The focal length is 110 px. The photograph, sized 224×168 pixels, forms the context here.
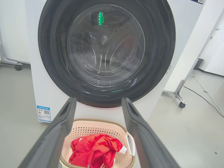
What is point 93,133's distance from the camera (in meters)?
0.52

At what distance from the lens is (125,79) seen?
1.427 ft

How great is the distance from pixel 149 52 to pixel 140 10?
0.417 feet

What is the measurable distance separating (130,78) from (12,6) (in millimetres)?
948

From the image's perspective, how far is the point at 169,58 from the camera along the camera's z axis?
0.37 meters

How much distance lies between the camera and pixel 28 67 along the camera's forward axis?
3.074 ft

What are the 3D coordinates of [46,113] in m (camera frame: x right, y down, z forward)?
(-0.324, 0.149, 0.535)

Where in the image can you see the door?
[106, 53]

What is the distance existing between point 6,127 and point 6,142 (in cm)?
8.1

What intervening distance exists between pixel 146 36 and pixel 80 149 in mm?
463

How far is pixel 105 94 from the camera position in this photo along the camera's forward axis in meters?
0.44

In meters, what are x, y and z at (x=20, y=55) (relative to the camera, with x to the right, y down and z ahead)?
(-0.763, -0.239, 0.861)

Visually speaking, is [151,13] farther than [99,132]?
No

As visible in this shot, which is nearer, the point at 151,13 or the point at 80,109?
the point at 151,13

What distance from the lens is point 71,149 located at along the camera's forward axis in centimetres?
46.1

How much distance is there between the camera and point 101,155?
41.6cm

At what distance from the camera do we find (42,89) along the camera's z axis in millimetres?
464
